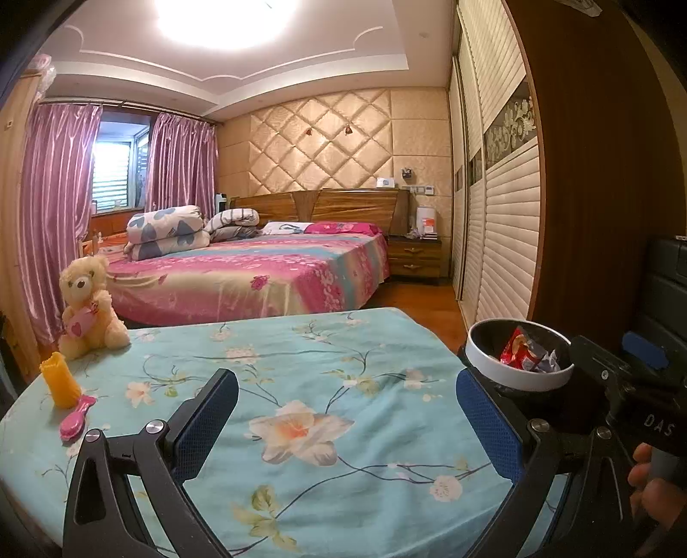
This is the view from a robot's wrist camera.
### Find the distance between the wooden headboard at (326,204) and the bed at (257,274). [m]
1.98

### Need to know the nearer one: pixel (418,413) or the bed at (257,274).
pixel (418,413)

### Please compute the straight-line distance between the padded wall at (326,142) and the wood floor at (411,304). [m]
1.96

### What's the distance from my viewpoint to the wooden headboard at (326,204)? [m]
2.65

